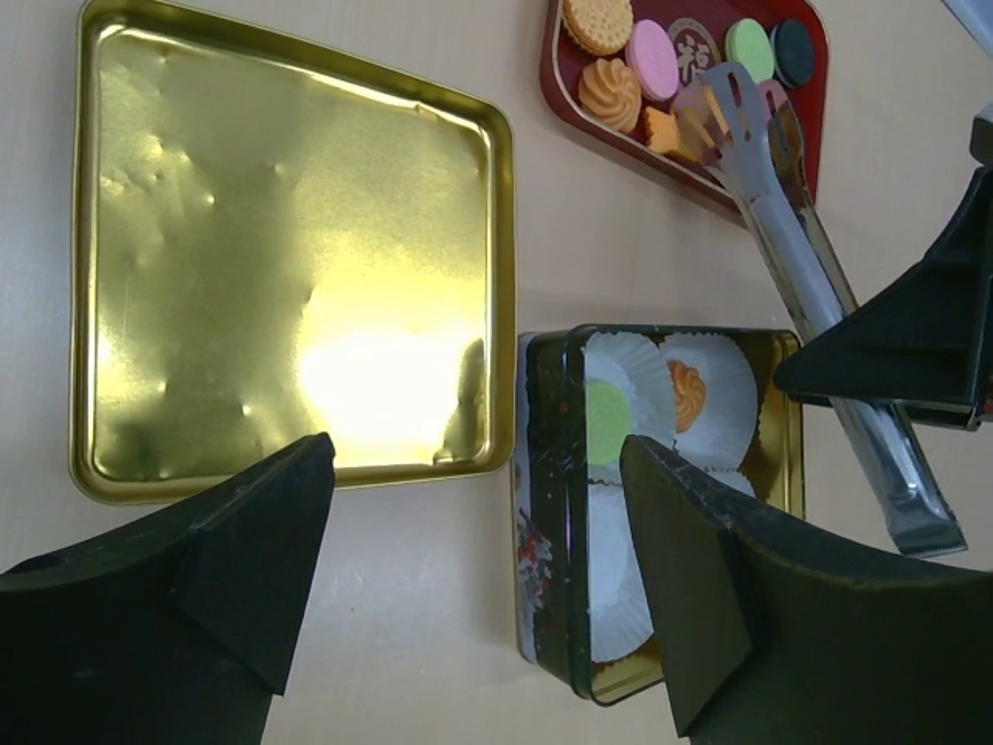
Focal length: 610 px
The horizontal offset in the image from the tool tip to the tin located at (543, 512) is 2.6 cm to the right.
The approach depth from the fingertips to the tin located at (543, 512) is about 4.9 cm.
